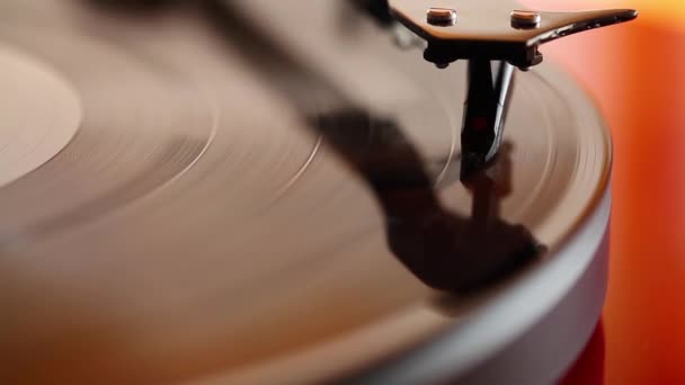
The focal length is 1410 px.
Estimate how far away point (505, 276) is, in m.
0.181
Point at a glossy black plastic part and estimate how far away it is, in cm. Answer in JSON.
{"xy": [485, 114], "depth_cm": 21.3}
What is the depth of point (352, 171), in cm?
20.9
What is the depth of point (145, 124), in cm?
23.4
